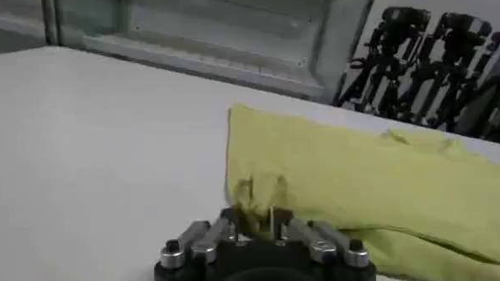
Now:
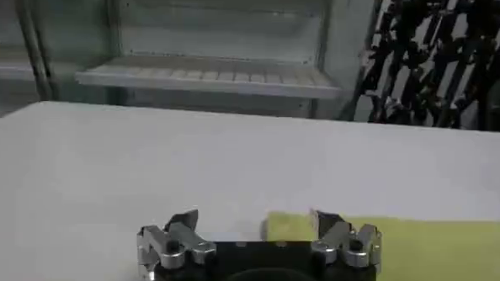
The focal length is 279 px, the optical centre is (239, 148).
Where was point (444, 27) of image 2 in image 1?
[423, 48]
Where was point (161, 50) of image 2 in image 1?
[166, 32]
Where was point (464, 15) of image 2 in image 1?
[442, 41]
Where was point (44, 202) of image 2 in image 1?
[66, 108]
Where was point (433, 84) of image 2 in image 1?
[409, 99]
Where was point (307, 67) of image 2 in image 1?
[300, 68]
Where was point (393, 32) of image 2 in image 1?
[379, 47]
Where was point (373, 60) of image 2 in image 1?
[359, 71]
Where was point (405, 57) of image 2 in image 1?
[387, 70]
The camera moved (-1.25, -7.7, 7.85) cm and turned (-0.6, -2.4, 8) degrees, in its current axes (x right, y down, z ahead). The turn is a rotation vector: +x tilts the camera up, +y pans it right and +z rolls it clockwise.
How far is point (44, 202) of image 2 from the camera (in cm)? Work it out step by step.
In image 1: (66, 108)
Lens distortion: small
With the camera's turn undone = (66, 108) rotated by (0.6, 2.4, -8) degrees = (78, 129)
Disparity in y = 129 − 202 = -73 px
Pixels from centre = 129 − 148 = -19 px
Depth = (focal length × move down − pixels from centre × move ahead) / disparity = (279 × (-7.7) − (-19) × 7.85) / (-73) = (-2148.3 − (-149.15)) / (-73) = -1999.15 / (-73) = 27.4 cm
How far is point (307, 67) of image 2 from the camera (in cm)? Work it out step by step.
In image 1: (300, 68)
Lens distortion: small
With the camera's turn undone = (300, 68) rotated by (0.6, 2.4, -8) degrees = (300, 55)
Disparity in y = 55 − 67 = -12 px
Pixels from centre = 55 − 148 = -93 px
Depth = (focal length × move down − pixels from centre × move ahead) / disparity = (279 × (-7.7) − (-93) × 7.85) / (-12) = (-2148.3 − (-730.05)) / (-12) = -1418.25 / (-12) = 118.2 cm
